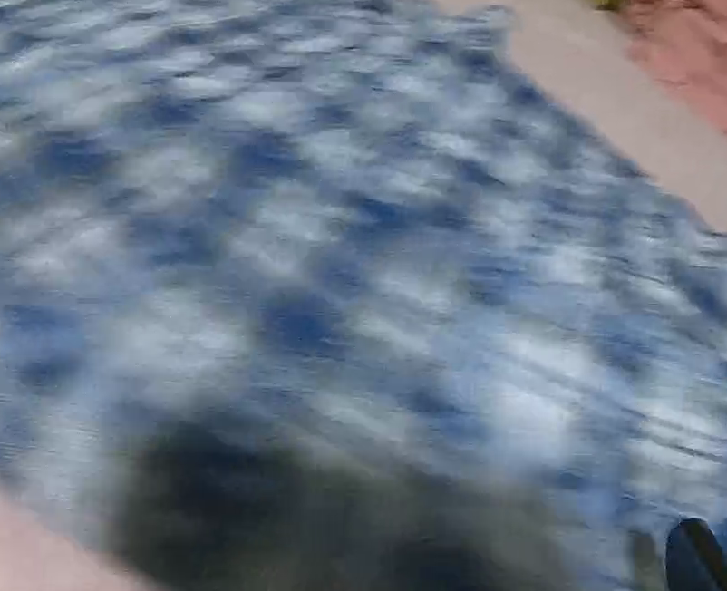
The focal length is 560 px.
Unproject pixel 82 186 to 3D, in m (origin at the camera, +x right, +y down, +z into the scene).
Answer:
(-0.093, -0.037, 0.163)

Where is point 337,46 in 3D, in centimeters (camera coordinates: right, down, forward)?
(-2.3, -15.2, 31.9)

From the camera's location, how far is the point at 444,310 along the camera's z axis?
170mm

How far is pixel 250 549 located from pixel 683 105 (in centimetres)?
74.3

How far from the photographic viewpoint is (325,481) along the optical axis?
0.372 feet

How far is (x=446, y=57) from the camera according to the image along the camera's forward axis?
360 millimetres

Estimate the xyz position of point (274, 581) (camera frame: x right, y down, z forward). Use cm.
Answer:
(-1.9, 5.2, 9.4)

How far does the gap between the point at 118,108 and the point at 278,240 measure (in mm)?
100

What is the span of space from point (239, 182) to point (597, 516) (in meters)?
0.154

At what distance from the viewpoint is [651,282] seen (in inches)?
8.94

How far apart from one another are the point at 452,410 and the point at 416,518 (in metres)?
0.034

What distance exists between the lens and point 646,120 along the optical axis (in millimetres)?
465

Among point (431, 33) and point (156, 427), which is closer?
point (156, 427)

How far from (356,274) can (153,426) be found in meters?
0.080

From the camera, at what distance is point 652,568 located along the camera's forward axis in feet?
0.385

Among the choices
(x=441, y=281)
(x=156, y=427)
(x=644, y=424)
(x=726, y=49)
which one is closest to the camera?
(x=156, y=427)

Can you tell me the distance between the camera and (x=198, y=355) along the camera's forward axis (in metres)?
0.129

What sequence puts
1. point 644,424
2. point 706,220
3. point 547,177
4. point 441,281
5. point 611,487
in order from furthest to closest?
point 706,220 > point 547,177 > point 441,281 > point 644,424 > point 611,487

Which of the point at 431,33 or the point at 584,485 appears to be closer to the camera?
the point at 584,485

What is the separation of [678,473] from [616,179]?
0.217 m

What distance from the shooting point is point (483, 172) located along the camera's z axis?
0.838ft

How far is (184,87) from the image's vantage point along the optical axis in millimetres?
229

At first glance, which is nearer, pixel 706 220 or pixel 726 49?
pixel 706 220
